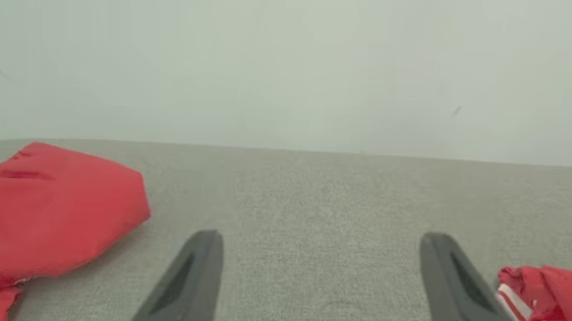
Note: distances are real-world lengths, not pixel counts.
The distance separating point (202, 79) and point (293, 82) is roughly 11.4cm.
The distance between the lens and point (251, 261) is 29.8cm.
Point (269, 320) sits 25.5cm from the camera.
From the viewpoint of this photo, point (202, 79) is 62.7cm away.
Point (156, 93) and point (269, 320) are 44.1cm apart.
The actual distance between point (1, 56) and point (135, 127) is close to 17.5cm.
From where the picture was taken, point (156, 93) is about 63.2cm away.
